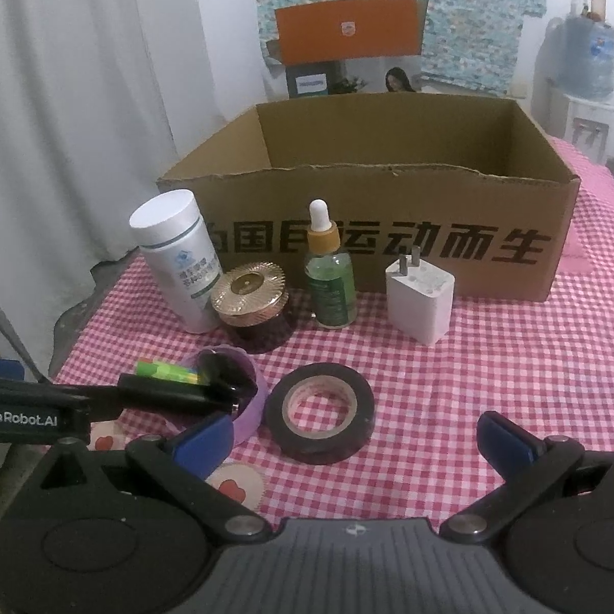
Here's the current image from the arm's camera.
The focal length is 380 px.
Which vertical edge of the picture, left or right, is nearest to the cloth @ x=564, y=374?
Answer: right
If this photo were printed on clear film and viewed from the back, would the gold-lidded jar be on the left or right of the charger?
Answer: right
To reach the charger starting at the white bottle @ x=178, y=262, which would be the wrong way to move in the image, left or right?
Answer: left
